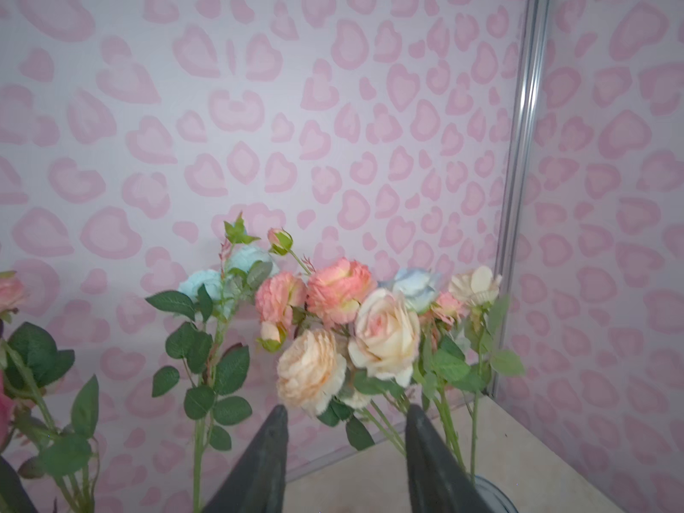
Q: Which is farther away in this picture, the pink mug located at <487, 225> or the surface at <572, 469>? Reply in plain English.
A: I'd need a view that shows the pink mug, and this one doesn't.
Q: depth from camera for the surface at <499, 33>
(Unit: mm) Reply in plain English.
A: From the lens, the surface at <499, 33> is about 583 millimetres away.
Q: What's the range from the camera to the surface at <81, 195> (mm)? Reply in plain English.
A: The distance between the camera and the surface at <81, 195> comes out to 400 millimetres.
Q: Find any blooms and give the pixel.
A: <382, 332>
